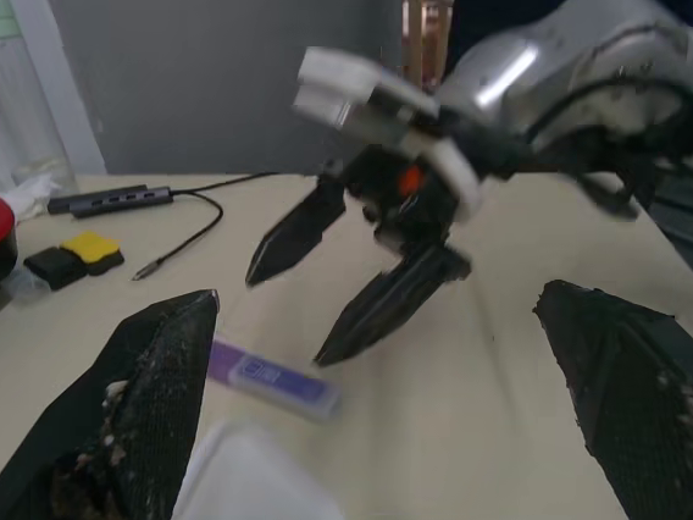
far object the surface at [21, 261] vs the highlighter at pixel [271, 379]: The surface at [21, 261].
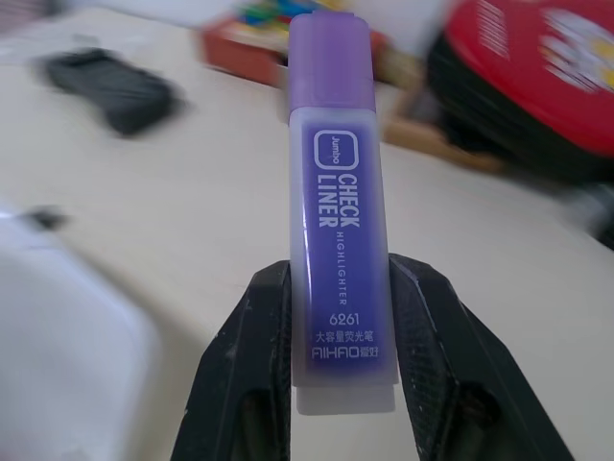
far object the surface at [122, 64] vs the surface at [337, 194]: The surface at [122, 64].
